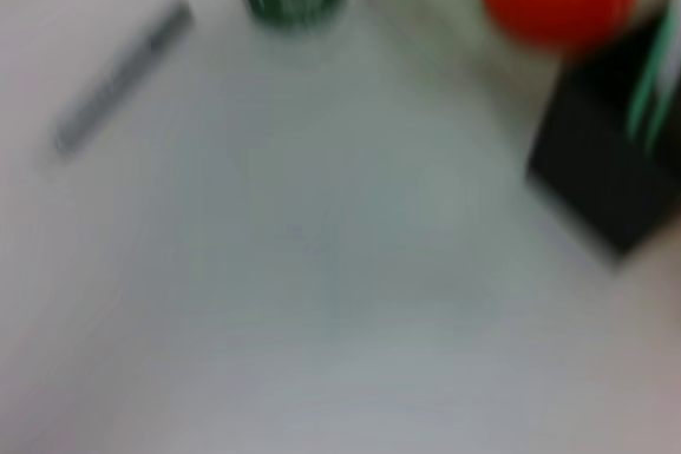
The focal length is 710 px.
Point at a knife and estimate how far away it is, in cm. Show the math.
Pixel: (123, 77)
Edges: (56, 147), (188, 6)
Size in the image = √((188 − 56)² + (147 − 6)²) = 193 px
Physical size ≈ 10.6 cm
Distance from the camera = focal length × physical size ÷ size in the image = 710 × 10.6 ÷ 193 = 39.0 cm
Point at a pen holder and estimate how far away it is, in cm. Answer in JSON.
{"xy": [637, 151], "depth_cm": 27.7}
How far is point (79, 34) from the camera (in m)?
0.40
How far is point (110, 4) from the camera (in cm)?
40.8
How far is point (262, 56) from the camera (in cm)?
39.1
